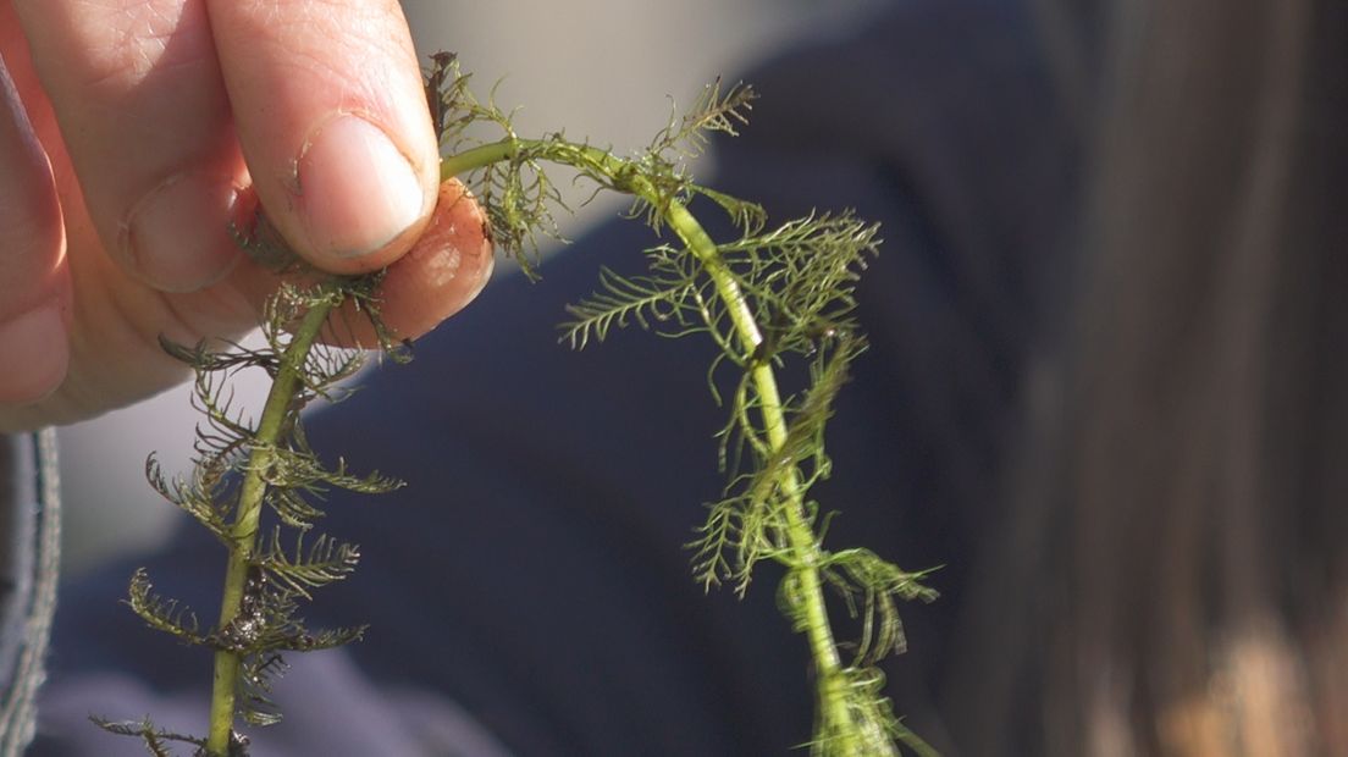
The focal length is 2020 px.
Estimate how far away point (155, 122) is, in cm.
19.7
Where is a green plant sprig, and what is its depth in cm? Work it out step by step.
Position in the image: (257, 491)
Edge pixels: (211, 753), (309, 272)
Size in the image = √((309 − 211)² + (753 − 272)²) = 491 px
True size ≈ 3.9 cm
Depth = focal length × true size ÷ size in the image = 2020 × 3.9 ÷ 491 = 16.0 cm
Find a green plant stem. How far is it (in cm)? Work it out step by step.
Position in the image: (760, 376)
Edge pixels: (575, 144), (862, 747)
Size in the image = √((862 − 575)² + (747 − 144)²) = 668 px
True size ≈ 5.3 cm
Depth = focal length × true size ÷ size in the image = 2020 × 5.3 ÷ 668 = 16.0 cm
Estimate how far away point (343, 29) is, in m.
0.188
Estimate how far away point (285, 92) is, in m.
0.185
